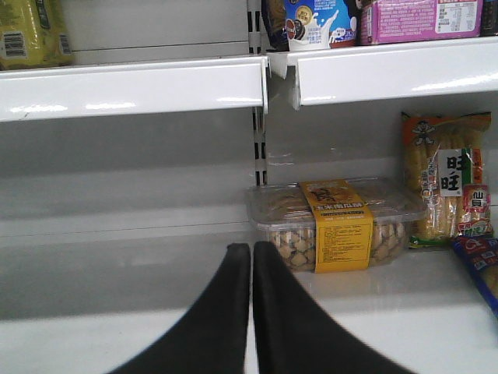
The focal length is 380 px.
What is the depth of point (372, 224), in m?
0.50
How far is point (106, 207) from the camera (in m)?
0.66
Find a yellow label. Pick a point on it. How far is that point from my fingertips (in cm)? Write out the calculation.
Where the fingertips would meet: pixel (250, 269), depth ≈ 12.0 cm
Yellow label: pixel (343, 216), depth ≈ 49.6 cm
Forward = object depth − fingertip depth = 49.6 − 12.0 = 37.6 cm
Right of the fingertips ≈ 12.0 cm
Down from the fingertips ≈ 2.4 cm
Distance = √(forward² + right² + down²) = √(37.6² + 12.0² + 2.4²) = 39.5 cm
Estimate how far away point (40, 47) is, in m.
0.46
